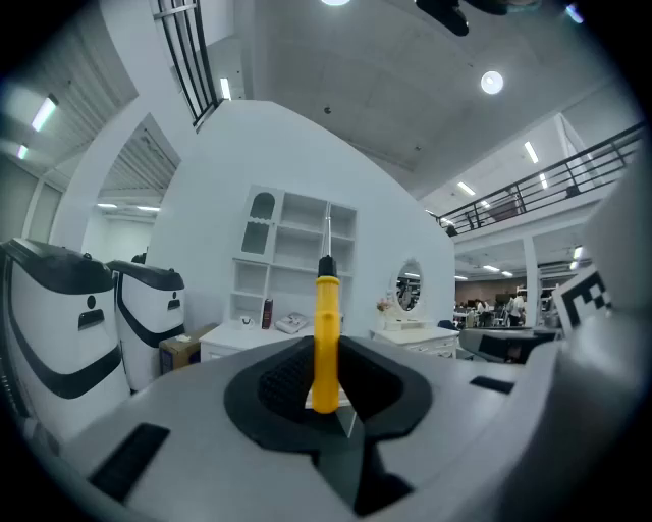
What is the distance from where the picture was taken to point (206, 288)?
1241 mm

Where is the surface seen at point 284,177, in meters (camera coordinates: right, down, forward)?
(-0.444, -0.909, 1.551)

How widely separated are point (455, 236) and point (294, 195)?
6.821 meters

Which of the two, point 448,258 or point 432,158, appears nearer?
point 448,258

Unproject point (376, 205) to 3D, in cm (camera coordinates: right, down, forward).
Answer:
(64.0, -68.5, 180.7)

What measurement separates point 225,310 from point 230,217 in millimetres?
893

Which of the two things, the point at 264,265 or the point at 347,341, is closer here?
the point at 347,341

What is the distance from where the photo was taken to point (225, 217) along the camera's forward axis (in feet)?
4.449

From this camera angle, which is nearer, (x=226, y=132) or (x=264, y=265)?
(x=264, y=265)

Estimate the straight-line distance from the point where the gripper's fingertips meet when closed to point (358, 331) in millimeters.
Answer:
1617

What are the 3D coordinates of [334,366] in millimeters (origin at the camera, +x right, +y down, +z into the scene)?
(7, 75, 96)

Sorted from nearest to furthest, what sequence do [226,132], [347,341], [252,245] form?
1. [347,341]
2. [252,245]
3. [226,132]

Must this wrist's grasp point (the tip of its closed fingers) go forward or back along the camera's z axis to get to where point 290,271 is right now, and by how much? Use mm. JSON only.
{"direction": "forward", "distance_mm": 1344}

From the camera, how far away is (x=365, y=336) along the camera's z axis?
1.541 meters

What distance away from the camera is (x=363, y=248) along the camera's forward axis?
1.669 meters

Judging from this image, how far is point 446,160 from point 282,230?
589.7 cm

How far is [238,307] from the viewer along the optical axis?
1.278 meters

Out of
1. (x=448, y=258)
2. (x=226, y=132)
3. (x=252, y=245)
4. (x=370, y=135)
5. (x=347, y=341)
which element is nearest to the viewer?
(x=347, y=341)

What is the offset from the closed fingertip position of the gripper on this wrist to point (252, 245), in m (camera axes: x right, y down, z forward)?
(-0.589, -0.173, 1.046)

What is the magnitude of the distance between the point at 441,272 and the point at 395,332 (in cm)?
129.4

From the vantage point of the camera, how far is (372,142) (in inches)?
166.64

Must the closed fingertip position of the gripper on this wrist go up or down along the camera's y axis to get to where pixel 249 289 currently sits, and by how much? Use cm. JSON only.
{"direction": "down", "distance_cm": 21.4}

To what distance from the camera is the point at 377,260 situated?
1.698 m

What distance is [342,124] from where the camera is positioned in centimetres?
374.5

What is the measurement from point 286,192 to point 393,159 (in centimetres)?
545.9

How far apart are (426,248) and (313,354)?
2359 mm

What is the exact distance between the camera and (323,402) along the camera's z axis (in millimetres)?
85
